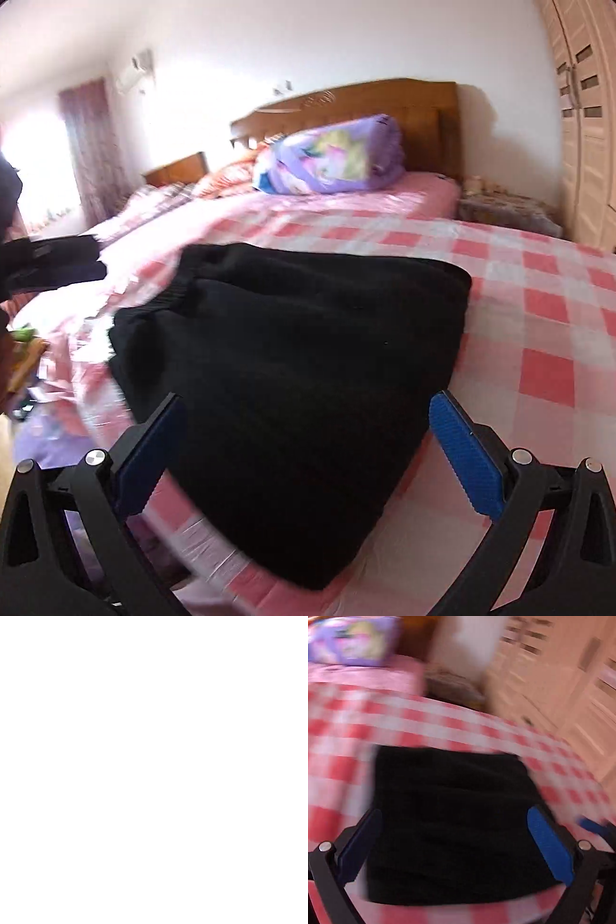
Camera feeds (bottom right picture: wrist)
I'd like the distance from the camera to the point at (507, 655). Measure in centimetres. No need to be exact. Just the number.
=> 135
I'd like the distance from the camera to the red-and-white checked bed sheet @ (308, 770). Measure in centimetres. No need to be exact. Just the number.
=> 24
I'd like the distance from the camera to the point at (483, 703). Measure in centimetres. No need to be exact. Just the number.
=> 158
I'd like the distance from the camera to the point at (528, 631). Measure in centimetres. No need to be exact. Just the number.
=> 106
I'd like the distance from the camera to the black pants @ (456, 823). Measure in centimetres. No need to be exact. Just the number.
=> 22
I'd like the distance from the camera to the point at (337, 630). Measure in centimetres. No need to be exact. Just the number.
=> 68
